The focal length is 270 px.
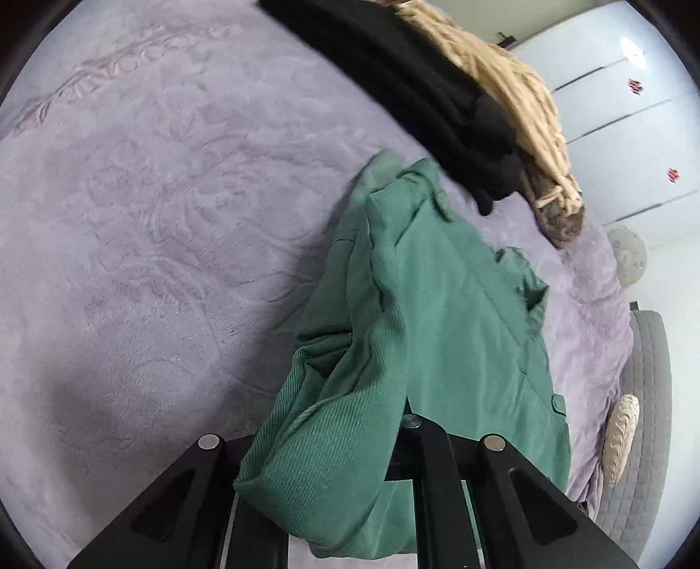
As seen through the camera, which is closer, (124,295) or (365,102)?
(124,295)

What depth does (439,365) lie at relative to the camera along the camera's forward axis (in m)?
0.184

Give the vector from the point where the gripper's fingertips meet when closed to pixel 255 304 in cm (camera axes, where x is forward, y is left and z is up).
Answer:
(0.9, 5.1, 3.2)

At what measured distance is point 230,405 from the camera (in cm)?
12.1

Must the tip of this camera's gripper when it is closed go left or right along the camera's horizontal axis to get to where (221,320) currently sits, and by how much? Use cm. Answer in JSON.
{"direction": "left", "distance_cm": 6.6}

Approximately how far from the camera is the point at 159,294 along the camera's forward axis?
0.364ft

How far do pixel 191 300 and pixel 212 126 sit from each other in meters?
0.118

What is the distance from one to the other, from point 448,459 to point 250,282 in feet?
0.408

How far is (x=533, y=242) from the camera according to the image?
46.1 cm

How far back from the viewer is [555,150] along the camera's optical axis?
44.4cm

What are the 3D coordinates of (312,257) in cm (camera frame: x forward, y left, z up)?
(16.5, 2.4, 2.6)

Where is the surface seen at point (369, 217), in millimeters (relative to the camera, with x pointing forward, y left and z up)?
(154, -11, 47)

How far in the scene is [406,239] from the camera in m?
0.182

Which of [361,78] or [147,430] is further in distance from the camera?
[361,78]

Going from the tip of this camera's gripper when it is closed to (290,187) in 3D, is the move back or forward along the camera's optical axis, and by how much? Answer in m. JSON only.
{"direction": "forward", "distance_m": 0.033}

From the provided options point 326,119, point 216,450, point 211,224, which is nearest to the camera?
point 216,450

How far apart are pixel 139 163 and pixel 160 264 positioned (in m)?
0.068

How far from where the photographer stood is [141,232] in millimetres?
108

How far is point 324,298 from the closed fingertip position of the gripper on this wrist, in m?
0.039

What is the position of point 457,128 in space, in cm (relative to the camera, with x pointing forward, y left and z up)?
(25.7, -12.6, 20.2)

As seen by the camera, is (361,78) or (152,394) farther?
(361,78)

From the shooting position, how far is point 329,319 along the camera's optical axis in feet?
0.443

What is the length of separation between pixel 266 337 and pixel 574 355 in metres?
0.838

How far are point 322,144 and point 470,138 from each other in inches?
7.63

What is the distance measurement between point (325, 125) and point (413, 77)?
15.2cm

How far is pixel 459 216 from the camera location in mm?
238

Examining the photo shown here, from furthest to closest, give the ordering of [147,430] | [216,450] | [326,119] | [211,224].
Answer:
[326,119], [211,224], [147,430], [216,450]
